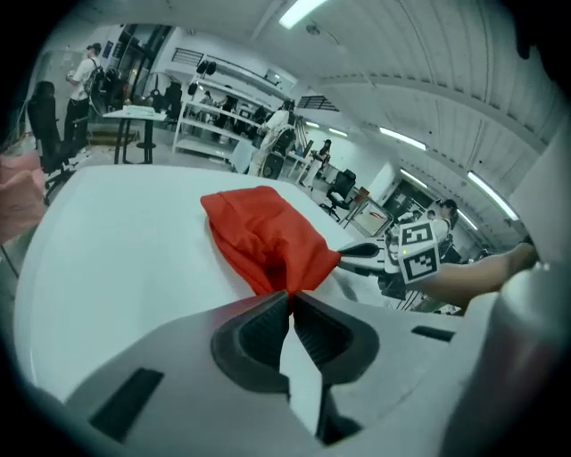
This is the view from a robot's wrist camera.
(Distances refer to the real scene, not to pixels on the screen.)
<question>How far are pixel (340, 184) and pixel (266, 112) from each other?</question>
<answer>Looks like 223 centimeters.</answer>
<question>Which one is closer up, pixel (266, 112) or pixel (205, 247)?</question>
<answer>Looks like pixel (205, 247).</answer>
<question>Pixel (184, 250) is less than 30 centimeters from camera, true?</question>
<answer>yes</answer>
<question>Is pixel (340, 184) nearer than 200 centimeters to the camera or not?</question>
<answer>no</answer>
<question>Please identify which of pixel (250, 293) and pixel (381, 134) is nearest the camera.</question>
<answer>Pixel (250, 293), I think.</answer>
